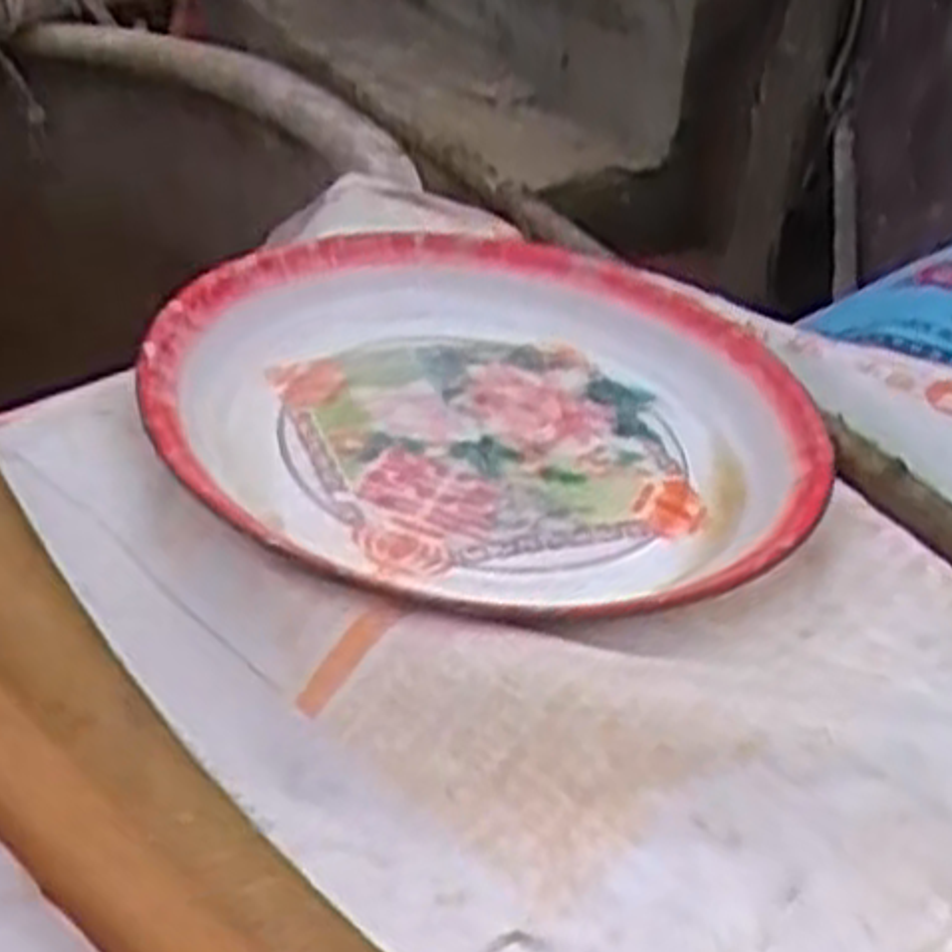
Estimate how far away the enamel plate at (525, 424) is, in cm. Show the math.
Opposite edges: (140, 353), (832, 494)
Actual span ≈ 39.8 cm
Apparent span = √((832 - 140)² + (494 - 353)²) = 706 px
Focal length ≈ 1520 px
Distance = focal length × actual span / apparent span = 1520 × 39.8 / 706 = 85.7 cm
